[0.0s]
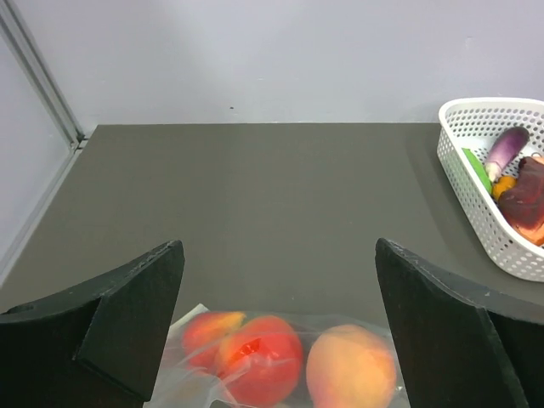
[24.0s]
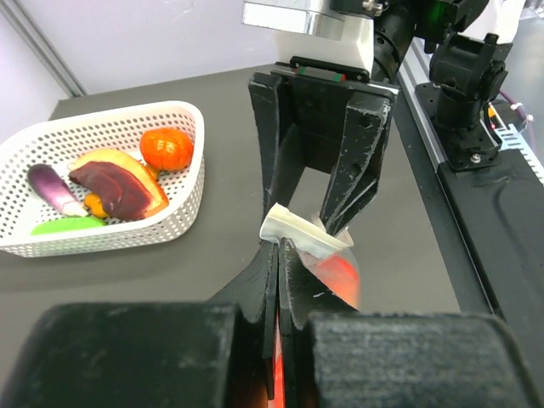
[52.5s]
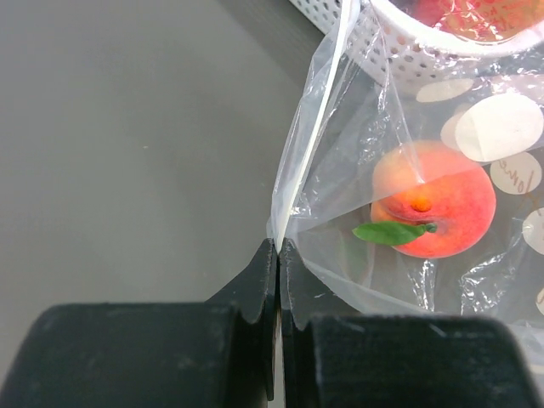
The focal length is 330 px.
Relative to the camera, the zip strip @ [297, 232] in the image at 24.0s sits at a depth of 15.3 cm.
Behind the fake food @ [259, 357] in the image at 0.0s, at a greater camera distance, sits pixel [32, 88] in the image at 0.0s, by 30.0 cm.
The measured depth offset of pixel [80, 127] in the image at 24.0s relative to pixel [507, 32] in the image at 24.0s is 18.3 cm.
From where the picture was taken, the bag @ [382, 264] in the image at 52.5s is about 25.9 cm away.
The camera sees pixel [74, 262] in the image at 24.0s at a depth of 49.2 cm.
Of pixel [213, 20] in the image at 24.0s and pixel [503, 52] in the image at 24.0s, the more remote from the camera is pixel [213, 20] in the image at 24.0s.
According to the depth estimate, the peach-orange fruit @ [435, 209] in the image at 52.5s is 21.3 cm from the camera.
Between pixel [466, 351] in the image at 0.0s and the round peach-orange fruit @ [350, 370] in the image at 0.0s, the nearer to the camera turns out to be pixel [466, 351] in the image at 0.0s.
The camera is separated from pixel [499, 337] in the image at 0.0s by 6.5 cm.
